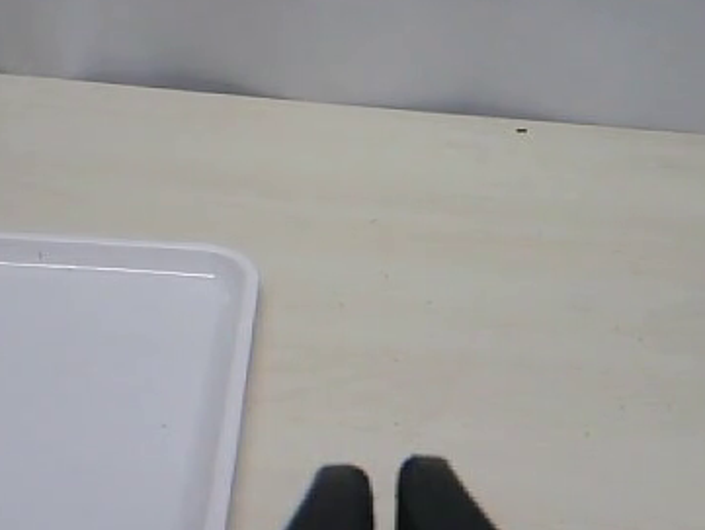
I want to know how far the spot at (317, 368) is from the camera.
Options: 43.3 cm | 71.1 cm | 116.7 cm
43.3 cm
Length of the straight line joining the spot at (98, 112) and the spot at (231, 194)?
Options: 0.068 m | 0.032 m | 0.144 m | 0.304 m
0.144 m
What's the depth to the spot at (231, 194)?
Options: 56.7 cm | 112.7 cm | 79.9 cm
56.7 cm
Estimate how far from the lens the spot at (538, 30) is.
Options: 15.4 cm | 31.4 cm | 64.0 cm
64.0 cm
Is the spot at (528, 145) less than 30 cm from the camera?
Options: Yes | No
No
